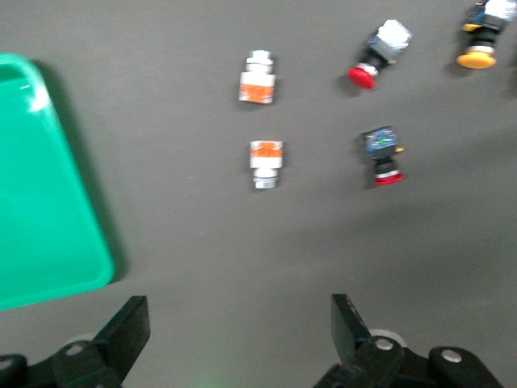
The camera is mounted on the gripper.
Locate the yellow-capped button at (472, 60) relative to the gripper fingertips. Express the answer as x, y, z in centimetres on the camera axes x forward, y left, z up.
(23.1, -28.0, 23.7)
